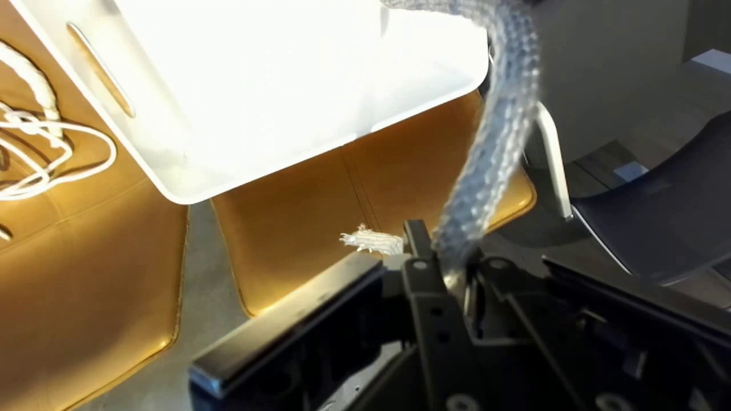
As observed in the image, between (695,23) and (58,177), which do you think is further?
(695,23)

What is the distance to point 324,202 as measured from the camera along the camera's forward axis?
52.2 cm

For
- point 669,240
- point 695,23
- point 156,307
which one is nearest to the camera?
point 156,307

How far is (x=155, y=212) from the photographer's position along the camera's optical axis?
1.778 feet

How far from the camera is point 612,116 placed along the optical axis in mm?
1137

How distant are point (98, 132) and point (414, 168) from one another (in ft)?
1.360

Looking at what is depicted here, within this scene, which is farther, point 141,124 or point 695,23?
point 695,23

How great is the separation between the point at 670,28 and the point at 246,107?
1.026 metres

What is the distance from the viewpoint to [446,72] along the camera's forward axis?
0.494 meters

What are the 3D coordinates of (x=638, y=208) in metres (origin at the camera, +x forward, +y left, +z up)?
(1.069, -0.697, -0.006)

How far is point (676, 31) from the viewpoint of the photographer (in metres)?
1.002

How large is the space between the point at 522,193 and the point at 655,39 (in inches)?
33.72

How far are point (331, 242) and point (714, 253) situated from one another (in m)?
0.939

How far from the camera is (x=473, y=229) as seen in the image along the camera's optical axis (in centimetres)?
13.9

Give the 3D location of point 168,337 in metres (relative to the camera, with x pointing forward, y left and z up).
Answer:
(0.430, 0.201, -0.135)

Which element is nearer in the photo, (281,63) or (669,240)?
(281,63)

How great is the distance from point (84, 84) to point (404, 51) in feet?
1.202

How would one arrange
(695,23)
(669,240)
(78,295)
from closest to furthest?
1. (78,295)
2. (669,240)
3. (695,23)

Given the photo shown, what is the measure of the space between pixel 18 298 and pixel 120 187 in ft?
0.610

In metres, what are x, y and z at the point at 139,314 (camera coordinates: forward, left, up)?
(0.456, 0.245, -0.119)

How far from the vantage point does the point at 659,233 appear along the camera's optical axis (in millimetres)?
999

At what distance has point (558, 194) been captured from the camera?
3.010 feet

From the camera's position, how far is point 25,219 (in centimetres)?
59.3
